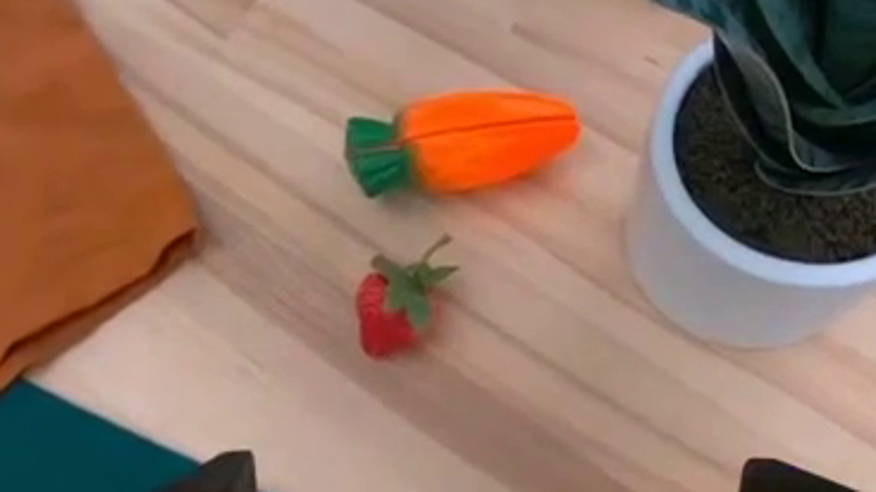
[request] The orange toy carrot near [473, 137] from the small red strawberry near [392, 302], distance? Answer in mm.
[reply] Somewhere around 72 millimetres.
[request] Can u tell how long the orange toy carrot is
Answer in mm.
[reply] Roughly 91 millimetres.
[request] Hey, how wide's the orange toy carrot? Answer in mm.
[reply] Around 37 millimetres across.
